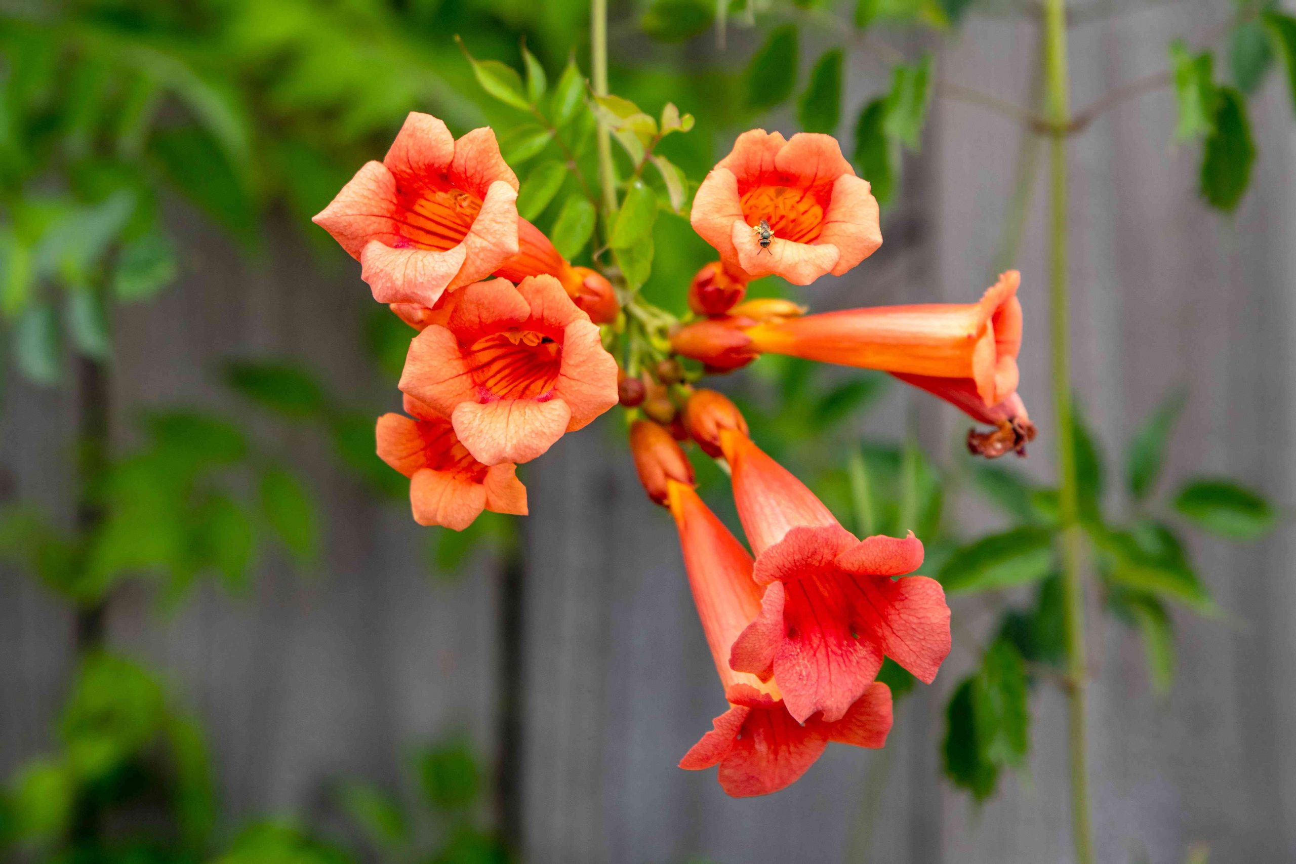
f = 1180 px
Would you mind estimating how wide the orange flower tube at <752, 700> is? Reply in plain English.
Answer: Side to side, the width of the orange flower tube at <752, 700> is about 0.047m.
What size is the orange flower tube at <752, 700> along its longest edge? Reply in plain English.
Answer: Along its longest axis, the orange flower tube at <752, 700> measures 0.070m.
The flower petal at <510, 427> length? Reply in plain English.
Answer: The length of the flower petal at <510, 427> is about 0.022m.
If you measured from the camera, would the green leaf at <1227, 153> or the orange flower tube at <752, 700> be closer? Reply in plain English.
Answer: Between the orange flower tube at <752, 700> and the green leaf at <1227, 153>, the nearer to the camera turns out to be the orange flower tube.
distance camera the flower petal at <510, 427>
Reply in plain English.
Answer: The photo places the flower petal at <510, 427> at a depth of 0.228m.
